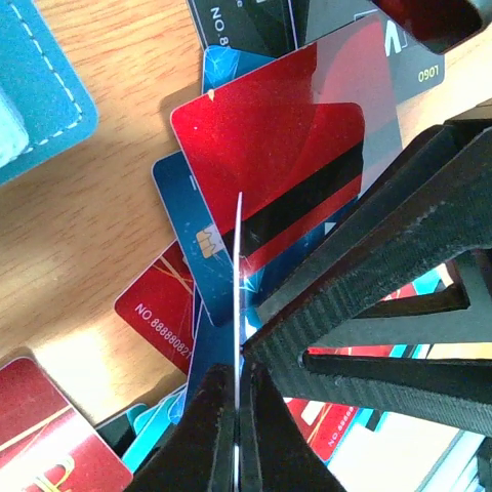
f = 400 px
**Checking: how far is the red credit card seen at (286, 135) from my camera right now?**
121 millimetres.

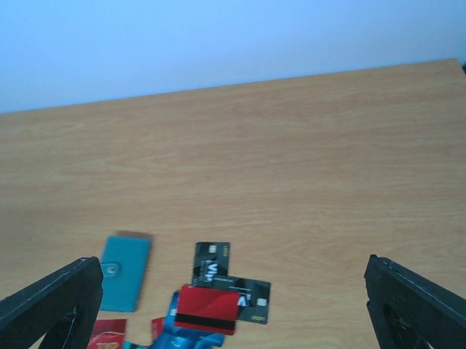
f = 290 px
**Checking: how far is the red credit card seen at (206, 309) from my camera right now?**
390 millimetres.

